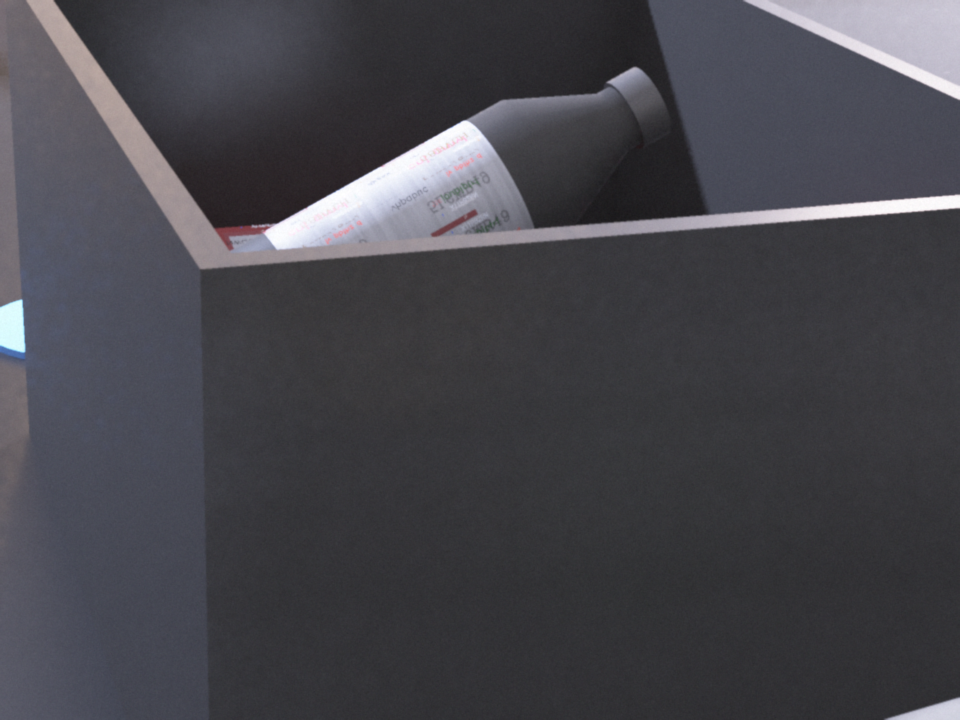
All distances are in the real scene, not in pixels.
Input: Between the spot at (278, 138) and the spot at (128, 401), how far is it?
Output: 12 in
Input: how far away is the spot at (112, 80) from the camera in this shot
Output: 34 in
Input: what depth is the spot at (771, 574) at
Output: 23 in
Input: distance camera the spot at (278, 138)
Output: 35 in
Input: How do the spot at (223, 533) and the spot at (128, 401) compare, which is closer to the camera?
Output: The spot at (223, 533)
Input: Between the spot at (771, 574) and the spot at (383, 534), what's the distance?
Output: 5 in
